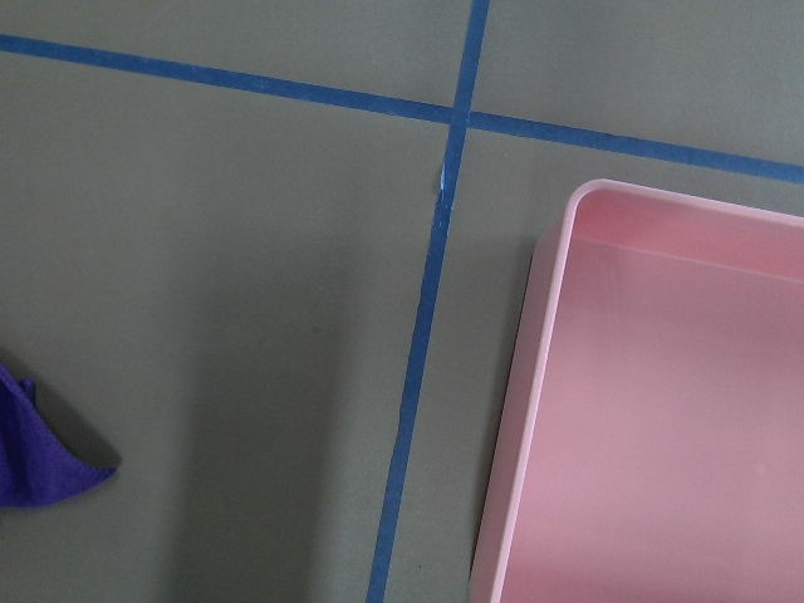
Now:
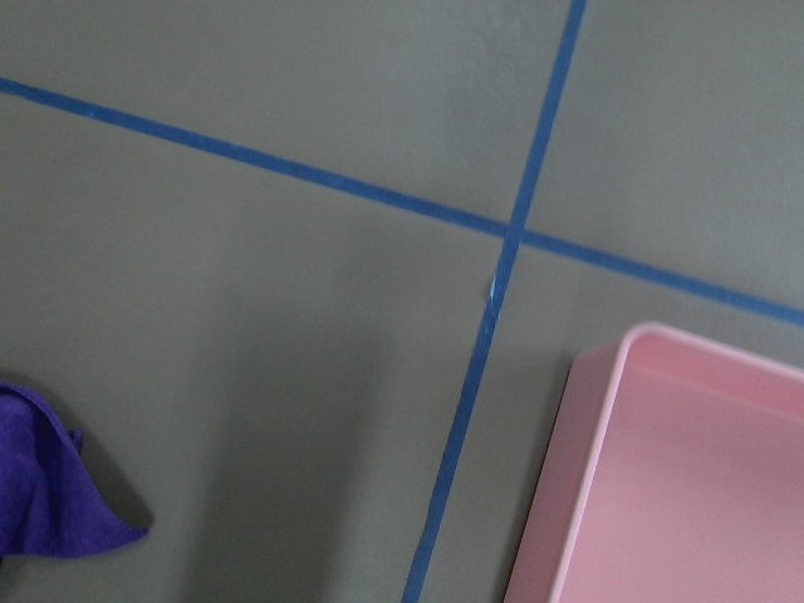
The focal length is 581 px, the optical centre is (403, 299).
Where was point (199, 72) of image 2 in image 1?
out of view
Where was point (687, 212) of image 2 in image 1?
[645, 70]
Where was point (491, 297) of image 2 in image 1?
[442, 188]
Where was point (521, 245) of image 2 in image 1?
[469, 129]
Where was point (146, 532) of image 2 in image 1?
[113, 471]
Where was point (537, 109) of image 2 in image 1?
out of view
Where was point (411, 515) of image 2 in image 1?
[383, 424]
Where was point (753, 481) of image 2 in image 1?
[736, 349]
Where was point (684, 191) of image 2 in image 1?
[639, 47]
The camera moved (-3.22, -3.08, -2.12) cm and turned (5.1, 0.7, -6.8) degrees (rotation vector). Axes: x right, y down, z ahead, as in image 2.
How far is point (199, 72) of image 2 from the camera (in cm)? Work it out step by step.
In image 1: out of view, so can't triangulate
Depth ≈ 38.9 cm
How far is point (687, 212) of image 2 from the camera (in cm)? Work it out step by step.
In image 1: (645, 70)
Lens distortion: small
With the camera's turn undone = (645, 70) rotated by (-5.1, -0.7, 6.8) degrees = (652, 157)
Disparity in y = 157 - 212 = -55 px
Pixels from centre = 157 - 299 = -142 px
Depth = (focal length × move down - pixels from centre × move ahead) / disparity = (581 × (-3.08) - (-142) × (-2.12)) / (-55) = (-1789.48 - 301.04) / (-55) = -2090.52 / (-55) = 38.0 cm
